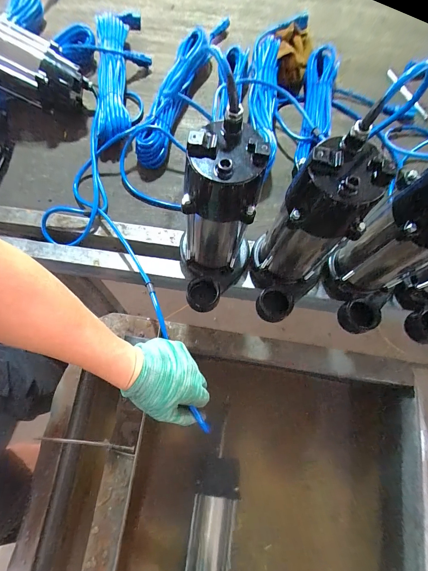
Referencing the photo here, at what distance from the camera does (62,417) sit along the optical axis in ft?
1.317

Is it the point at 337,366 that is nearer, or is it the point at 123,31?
the point at 337,366

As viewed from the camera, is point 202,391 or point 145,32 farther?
point 145,32

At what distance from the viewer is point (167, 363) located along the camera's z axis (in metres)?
0.368

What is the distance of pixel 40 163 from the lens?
0.577 meters

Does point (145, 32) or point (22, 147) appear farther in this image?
point (145, 32)

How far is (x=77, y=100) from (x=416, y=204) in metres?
0.640

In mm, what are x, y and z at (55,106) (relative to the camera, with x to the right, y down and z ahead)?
(-335, -367, 599)

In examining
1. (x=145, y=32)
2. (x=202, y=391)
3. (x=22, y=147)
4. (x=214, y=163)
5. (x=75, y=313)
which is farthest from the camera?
(x=145, y=32)

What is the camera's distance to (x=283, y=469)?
0.553 metres

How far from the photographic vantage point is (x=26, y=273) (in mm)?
229

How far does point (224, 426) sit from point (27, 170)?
0.672 metres

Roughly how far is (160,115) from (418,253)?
524 millimetres

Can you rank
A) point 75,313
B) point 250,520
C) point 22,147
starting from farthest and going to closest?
point 22,147
point 250,520
point 75,313

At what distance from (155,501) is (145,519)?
3.4 centimetres

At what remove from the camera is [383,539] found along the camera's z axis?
0.501 metres

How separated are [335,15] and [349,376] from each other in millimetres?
884

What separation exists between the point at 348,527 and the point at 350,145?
2.139 ft

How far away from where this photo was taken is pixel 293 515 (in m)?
0.525

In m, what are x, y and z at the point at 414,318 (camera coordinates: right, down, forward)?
(0.333, 0.061, 0.494)

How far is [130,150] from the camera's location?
0.596m

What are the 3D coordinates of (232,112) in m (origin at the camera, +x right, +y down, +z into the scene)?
(0.016, -0.170, 0.302)

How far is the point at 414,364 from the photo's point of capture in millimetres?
1146
